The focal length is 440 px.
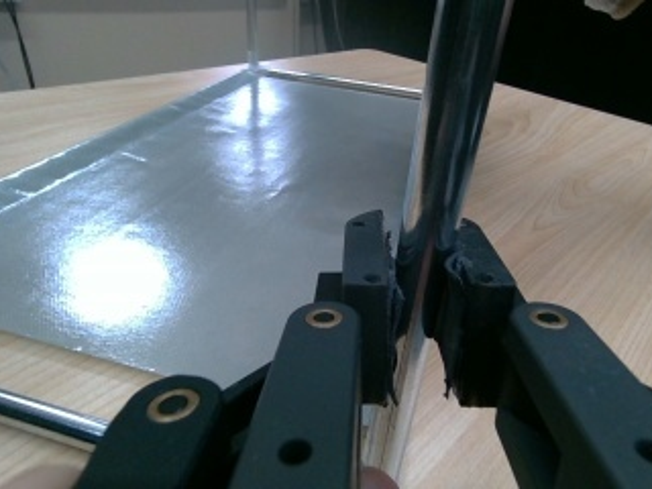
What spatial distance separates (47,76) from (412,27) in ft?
3.710

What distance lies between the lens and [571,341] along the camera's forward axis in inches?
2.55

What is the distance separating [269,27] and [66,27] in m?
0.745

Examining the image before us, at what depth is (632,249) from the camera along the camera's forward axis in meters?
0.269

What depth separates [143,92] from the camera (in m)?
0.482

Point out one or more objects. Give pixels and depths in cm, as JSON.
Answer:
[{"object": "shiny post", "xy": [447, 143], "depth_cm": 7.5}]

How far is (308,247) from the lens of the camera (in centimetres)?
25.9

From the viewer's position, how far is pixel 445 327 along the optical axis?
0.283 ft

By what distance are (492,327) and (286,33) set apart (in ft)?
6.730

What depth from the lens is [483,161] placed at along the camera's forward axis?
0.373 m

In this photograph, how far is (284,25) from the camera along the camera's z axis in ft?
6.177

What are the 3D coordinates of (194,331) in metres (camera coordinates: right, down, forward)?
(-0.058, 0.039, 0.203)

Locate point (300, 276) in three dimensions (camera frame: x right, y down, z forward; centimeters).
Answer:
(-1.3, 1.7, 23.7)

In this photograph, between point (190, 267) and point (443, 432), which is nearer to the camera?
point (443, 432)

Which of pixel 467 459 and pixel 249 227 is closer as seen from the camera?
pixel 467 459

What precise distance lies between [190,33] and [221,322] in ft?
5.637

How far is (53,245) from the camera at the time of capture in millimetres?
252

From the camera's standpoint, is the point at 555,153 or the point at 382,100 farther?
the point at 382,100
